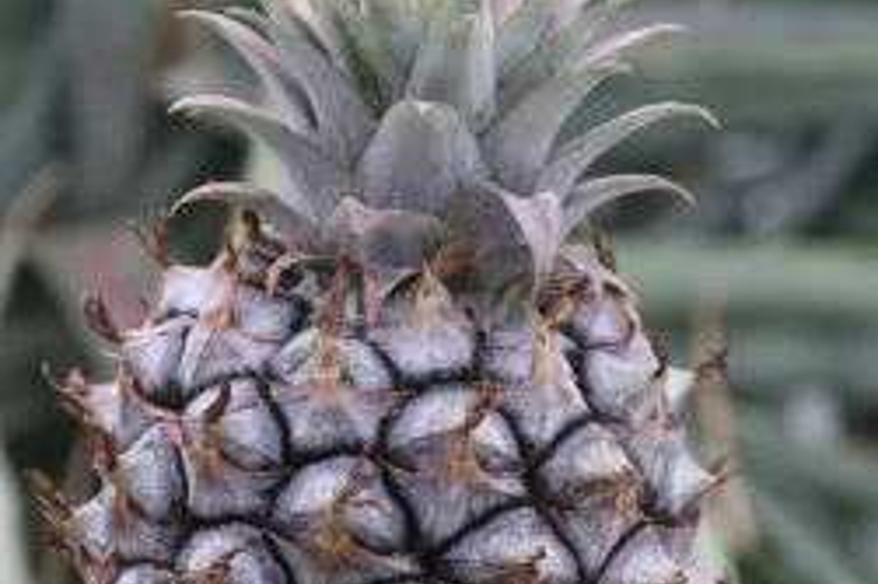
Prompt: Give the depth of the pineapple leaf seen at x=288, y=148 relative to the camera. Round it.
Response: Around 58 cm.

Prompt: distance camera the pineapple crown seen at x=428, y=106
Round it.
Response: I'd estimate 56 cm.

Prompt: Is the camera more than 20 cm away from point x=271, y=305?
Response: yep

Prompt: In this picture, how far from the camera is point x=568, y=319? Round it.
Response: That's 57 cm.

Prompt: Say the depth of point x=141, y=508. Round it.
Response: Roughly 56 cm from the viewpoint.

